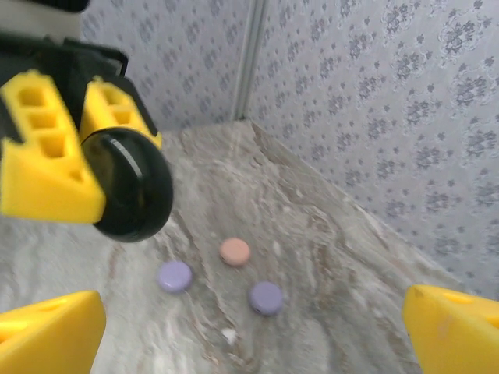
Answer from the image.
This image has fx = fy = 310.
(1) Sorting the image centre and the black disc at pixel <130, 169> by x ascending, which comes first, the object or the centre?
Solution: the object
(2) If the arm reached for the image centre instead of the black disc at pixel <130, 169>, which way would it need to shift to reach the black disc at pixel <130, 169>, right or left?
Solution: left
